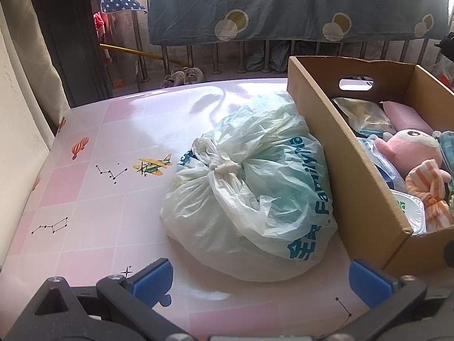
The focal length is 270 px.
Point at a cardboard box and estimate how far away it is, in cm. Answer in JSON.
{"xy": [373, 227], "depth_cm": 24.8}
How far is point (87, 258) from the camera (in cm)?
31.5
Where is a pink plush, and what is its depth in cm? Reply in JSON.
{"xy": [408, 147], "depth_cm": 35.9}
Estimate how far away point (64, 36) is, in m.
0.51
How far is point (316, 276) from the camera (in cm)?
30.1
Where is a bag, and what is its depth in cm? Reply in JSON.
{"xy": [247, 204], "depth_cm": 27.4}
